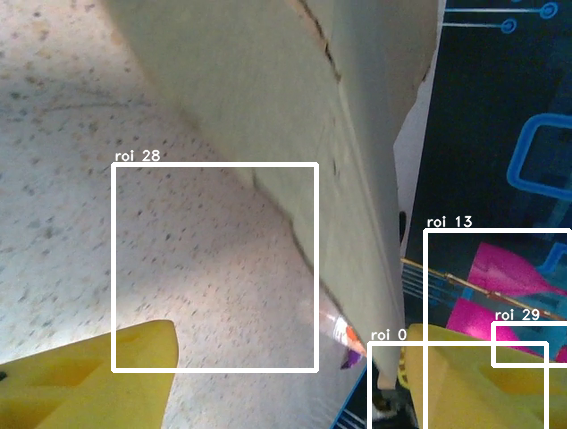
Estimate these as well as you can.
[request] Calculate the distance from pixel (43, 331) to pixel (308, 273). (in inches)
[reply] Taking depth into account, pixel (43, 331) and pixel (308, 273) are 10.9 inches apart.
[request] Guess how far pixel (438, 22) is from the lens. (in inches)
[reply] Pixel (438, 22) sits 19.2 inches from the camera.
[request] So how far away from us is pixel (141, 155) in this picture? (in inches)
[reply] The scene depth at pixel (141, 155) is 7.1 inches.
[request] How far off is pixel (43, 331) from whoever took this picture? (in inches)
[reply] The distance from the camera to pixel (43, 331) is 6.6 inches.
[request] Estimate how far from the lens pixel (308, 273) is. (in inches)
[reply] From the viewpoint of this photo, pixel (308, 273) is 15.9 inches away.
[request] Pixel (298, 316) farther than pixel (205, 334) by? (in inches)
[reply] The front-to-back separation from pixel (205, 334) back to pixel (298, 316) is 5.5 inches.
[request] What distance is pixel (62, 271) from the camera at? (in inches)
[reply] Measured from the camera, pixel (62, 271) is 6.6 inches away.
